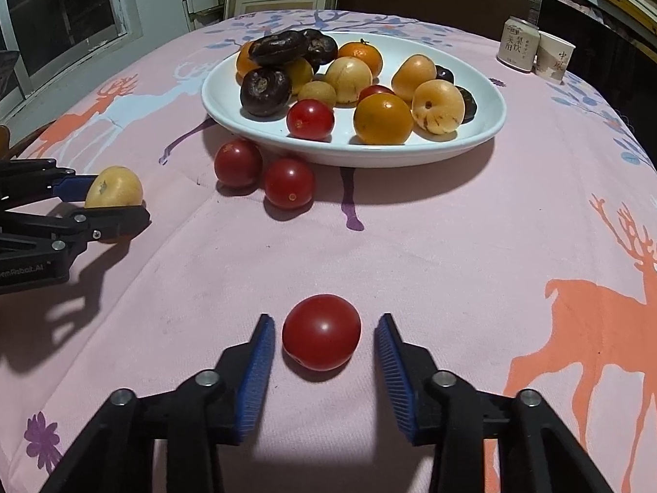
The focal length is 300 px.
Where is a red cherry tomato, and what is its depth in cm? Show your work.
Location: (321, 331)
Edge pixels: (301, 364), (342, 298)
Span in pixels = √((342 − 301)² + (364 − 298)²) = 78 px
Real span ≈ 2.9 cm
Depth = focal length × real span / span in pixels = 300 × 2.9 / 78 = 11.2 cm
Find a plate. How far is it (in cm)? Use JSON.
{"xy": [345, 151], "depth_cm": 14.7}
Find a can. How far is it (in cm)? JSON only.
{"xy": [518, 47], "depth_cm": 32.9}
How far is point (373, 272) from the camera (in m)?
0.14
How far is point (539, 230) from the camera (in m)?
0.16
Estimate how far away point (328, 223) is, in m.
0.16
